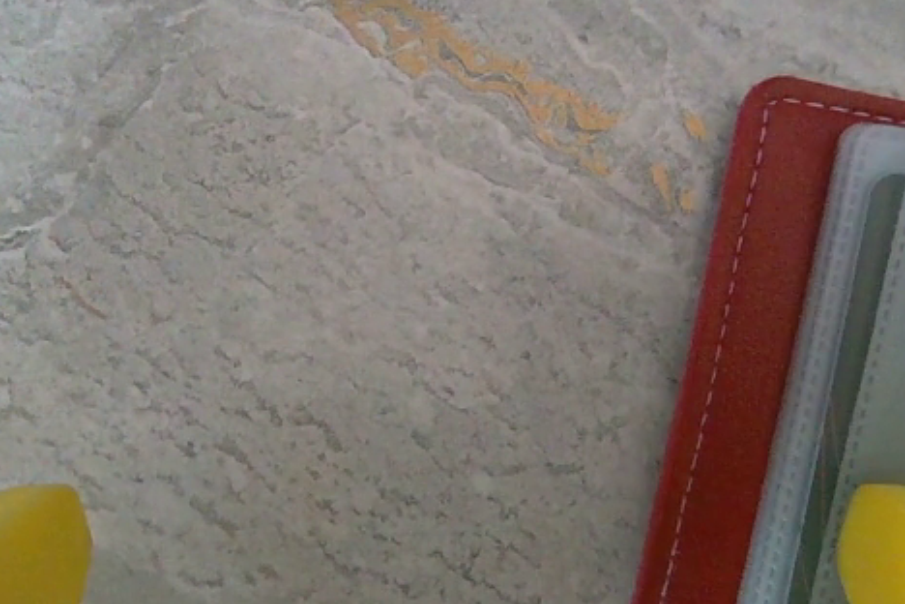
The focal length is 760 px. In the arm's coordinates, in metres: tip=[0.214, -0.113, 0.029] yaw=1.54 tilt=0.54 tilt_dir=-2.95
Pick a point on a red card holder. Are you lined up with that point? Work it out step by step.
Red card holder: pixel (793, 122)
Going straight down, the gripper lands at: (479, 493)
Gap right in the image ≈ 0.044 m
Gap up in the image ≈ 0.052 m
Image right, in the arm's axes = (cos(yaw), sin(yaw)) = (cos(1.54), sin(1.54)) = (0.031, 1.000)
Image up, in the arm's axes = (-sin(yaw), cos(yaw)) = (-1.000, 0.031)
Move = gap right × image right + gap up × image up = 0.044 × (0.031, 1.000) + 0.052 × (-1.000, 0.031) = (-0.051, 0.046) m
Target = tip + move = (0.214, -0.113) + (-0.051, 0.046) = (0.163, -0.067) m
Distance to move = √((-0.051)² + 0.046²) = 0.069 m
Lined up (within 0.02 m)? 0.069 ≥ 0.02, so no
